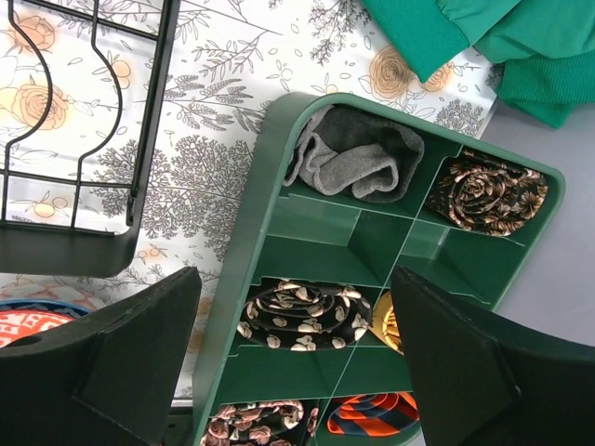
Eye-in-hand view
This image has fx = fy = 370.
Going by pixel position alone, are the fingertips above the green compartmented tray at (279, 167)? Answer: No.
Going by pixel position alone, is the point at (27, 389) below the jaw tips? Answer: Yes.
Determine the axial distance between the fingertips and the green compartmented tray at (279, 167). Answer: Roughly 6.7 cm ahead of the tips.
